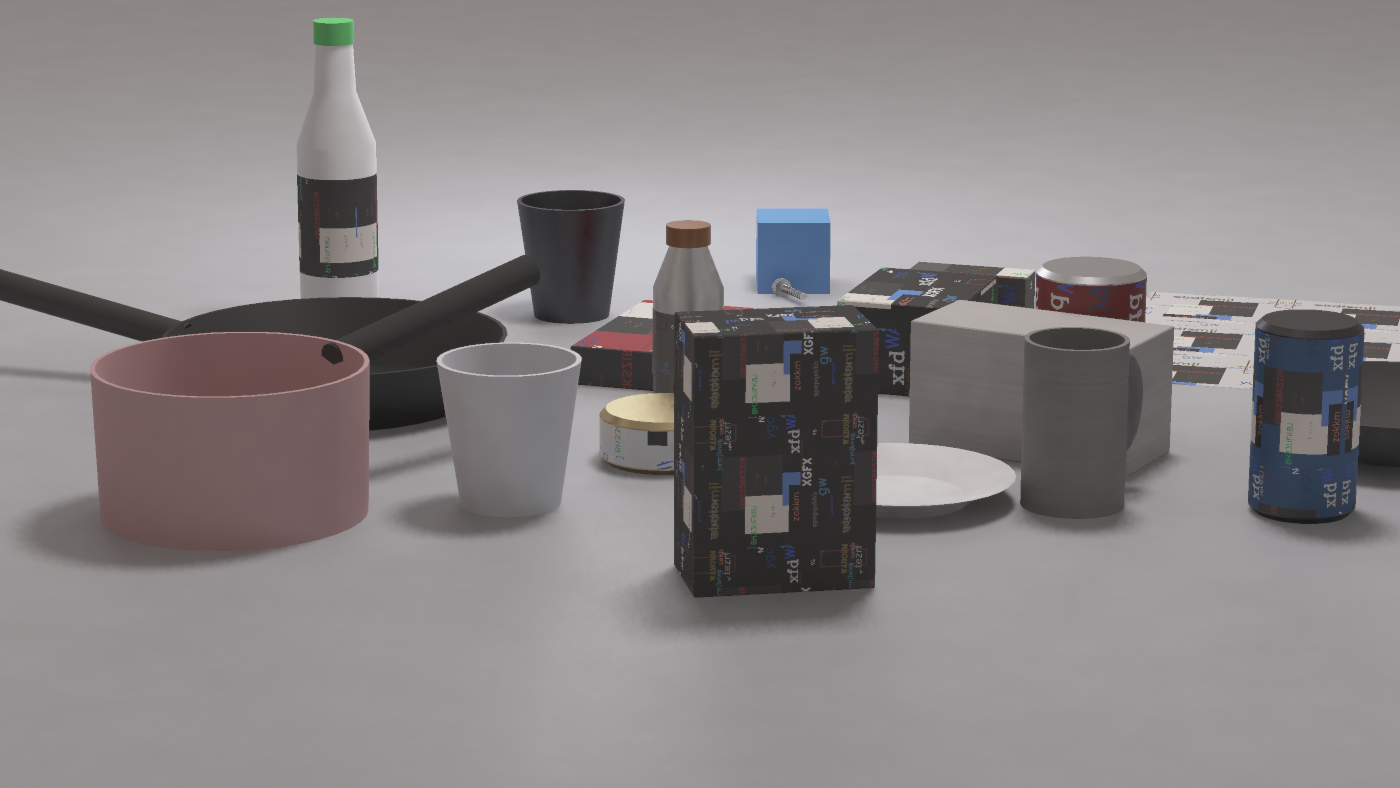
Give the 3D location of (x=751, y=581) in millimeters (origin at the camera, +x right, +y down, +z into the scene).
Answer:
(29, 107, 1981)

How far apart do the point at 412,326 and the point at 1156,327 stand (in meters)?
0.484

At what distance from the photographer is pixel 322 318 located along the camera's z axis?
8.268ft

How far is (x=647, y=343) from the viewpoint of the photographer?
8.078ft

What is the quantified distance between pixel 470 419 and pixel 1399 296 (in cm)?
94.1

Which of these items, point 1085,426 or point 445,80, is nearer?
point 1085,426

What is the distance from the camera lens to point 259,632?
1.915 m

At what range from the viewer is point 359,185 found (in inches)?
102.56

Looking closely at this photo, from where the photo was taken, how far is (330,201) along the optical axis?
2601mm

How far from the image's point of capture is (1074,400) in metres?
2.117

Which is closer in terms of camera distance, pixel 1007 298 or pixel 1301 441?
pixel 1301 441

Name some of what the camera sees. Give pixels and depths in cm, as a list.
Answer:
- mug (1077,421): 212.0 cm
- pot (254,442): 205.0 cm

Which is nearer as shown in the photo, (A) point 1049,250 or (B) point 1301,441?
(B) point 1301,441

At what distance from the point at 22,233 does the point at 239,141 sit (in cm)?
46.9

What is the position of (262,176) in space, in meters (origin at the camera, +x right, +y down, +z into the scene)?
(-0.408, -0.203, 3.230)

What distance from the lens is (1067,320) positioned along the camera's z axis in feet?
7.482

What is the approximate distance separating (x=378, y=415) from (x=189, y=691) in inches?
20.96

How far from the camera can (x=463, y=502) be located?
215.1 cm
